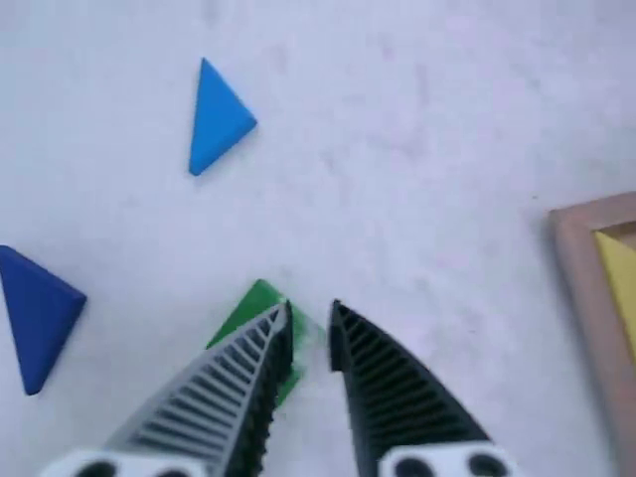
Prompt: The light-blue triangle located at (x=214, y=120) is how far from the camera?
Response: 17.8 centimeters

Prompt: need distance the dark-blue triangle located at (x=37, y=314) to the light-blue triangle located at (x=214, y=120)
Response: 11.0 centimeters

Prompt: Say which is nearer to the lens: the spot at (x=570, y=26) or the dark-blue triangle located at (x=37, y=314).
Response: the spot at (x=570, y=26)

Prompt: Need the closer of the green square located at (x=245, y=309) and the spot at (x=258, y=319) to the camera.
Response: the spot at (x=258, y=319)

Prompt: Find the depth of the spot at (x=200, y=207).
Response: 18.4 centimeters

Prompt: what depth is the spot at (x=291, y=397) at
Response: 17.2 centimeters

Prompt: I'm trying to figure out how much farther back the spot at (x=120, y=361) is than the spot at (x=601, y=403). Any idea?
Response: 3.7 centimeters

